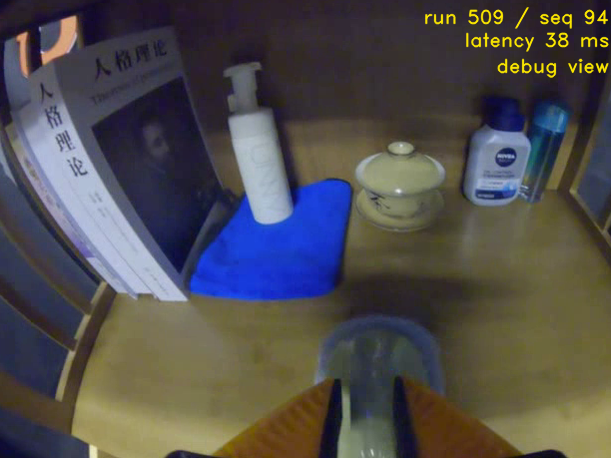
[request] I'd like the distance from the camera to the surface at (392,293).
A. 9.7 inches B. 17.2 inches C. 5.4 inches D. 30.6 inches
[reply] A
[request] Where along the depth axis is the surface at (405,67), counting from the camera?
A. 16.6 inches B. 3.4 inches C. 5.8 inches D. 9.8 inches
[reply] D
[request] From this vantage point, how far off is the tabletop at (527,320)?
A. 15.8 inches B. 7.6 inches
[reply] B
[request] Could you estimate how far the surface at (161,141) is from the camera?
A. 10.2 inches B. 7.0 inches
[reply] A
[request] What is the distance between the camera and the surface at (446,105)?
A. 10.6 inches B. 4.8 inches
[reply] A
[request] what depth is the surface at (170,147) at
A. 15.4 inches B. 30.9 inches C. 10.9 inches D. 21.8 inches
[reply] C
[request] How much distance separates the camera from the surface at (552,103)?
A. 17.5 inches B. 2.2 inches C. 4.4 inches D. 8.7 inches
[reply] D
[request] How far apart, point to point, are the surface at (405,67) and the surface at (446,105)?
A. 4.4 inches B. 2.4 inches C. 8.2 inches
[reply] B
